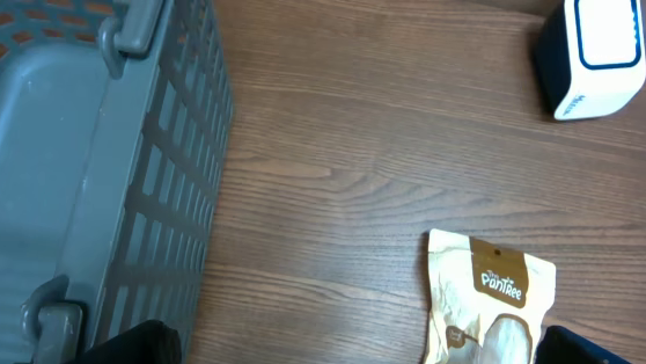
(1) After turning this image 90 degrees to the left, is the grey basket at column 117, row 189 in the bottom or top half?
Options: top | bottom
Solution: bottom
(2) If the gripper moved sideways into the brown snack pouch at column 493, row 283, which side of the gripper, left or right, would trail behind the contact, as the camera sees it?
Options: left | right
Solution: left
